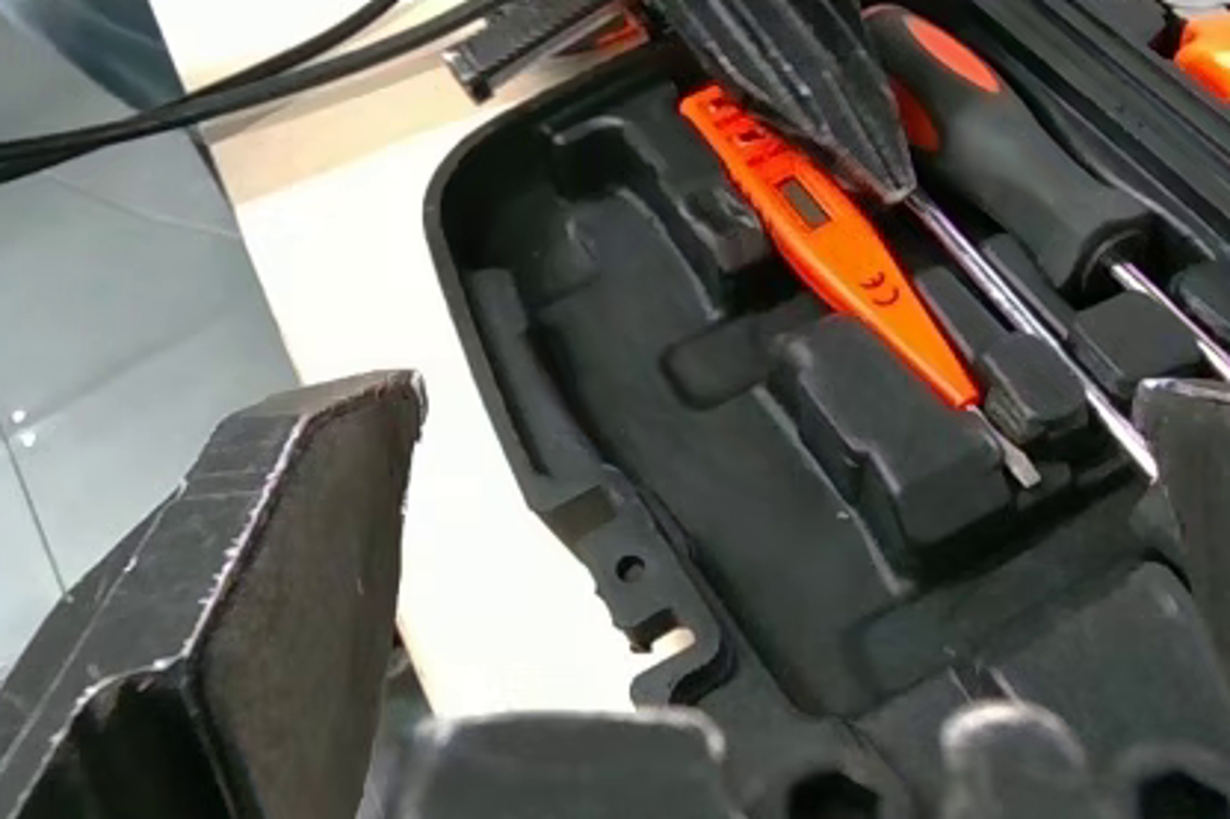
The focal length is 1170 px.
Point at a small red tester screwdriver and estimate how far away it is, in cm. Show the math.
Pixel: (838, 249)
Opposite edges: (804, 281), (873, 229)
Apparent size = sqrt((873 - 804)**2 + (281 - 229)**2) = 86 px
Actual size ~ 1.8 cm
Distance = focal length * actual size / apparent size = 1170 * 1.8 / 86 = 24.5 cm
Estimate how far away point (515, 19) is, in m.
0.29
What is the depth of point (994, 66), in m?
0.27
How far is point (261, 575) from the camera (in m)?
0.07
